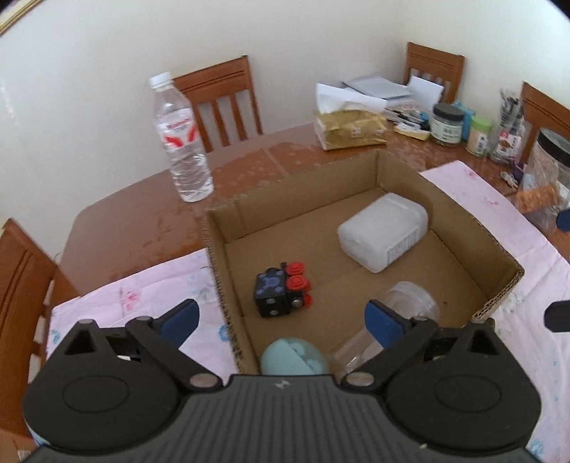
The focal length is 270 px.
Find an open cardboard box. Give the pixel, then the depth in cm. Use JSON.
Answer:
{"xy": [459, 210], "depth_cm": 23.2}

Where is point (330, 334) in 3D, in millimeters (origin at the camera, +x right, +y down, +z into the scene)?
(44, 87, 231)

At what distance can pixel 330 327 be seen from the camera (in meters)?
0.236

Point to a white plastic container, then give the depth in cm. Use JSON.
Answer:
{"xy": [383, 232], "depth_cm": 25.1}

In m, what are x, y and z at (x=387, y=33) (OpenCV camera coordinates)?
(0.573, -1.123, 1.036)

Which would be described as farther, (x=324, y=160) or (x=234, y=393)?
(x=324, y=160)

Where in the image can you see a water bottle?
[181,142]

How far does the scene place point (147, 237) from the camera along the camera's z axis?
0.394m

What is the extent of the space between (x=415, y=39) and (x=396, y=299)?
1540 millimetres

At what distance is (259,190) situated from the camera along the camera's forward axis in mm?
310

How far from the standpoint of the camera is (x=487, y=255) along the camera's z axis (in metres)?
0.207

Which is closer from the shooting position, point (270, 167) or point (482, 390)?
point (482, 390)

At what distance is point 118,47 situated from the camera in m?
0.711

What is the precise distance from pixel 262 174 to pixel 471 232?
13.83 inches

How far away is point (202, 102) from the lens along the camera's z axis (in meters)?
0.970

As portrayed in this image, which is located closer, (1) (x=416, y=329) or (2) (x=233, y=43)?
(1) (x=416, y=329)

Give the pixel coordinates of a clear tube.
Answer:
(409,303)

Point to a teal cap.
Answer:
[293,358]

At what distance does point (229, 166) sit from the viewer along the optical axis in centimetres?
50.3

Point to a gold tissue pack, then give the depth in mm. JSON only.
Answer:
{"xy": [351, 129], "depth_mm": 458}

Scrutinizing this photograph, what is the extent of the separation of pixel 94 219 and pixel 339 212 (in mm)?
494

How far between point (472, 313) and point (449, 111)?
1.371ft

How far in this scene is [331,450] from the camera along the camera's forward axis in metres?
0.038
